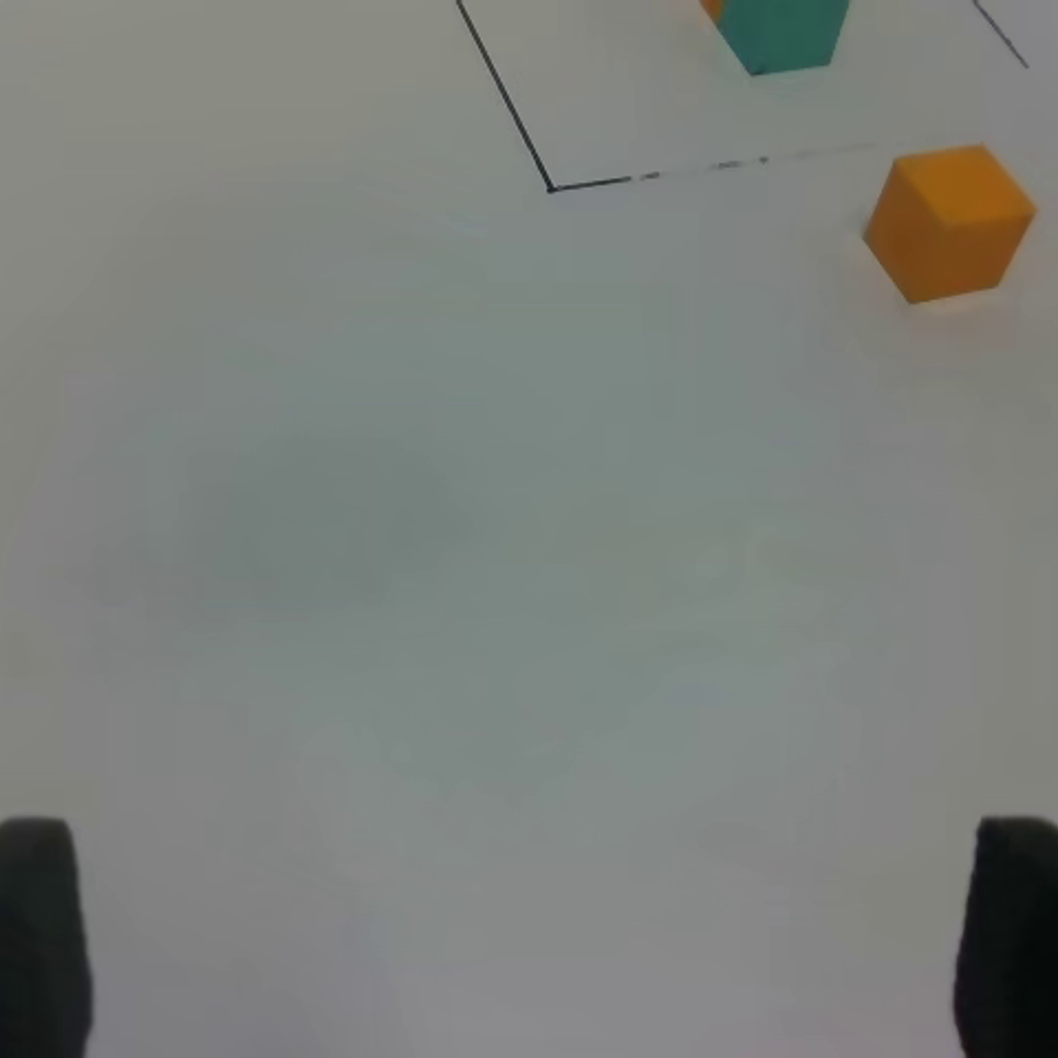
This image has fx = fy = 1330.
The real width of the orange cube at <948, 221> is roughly 6.4 cm.
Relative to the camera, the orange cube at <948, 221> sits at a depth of 47.2 cm.
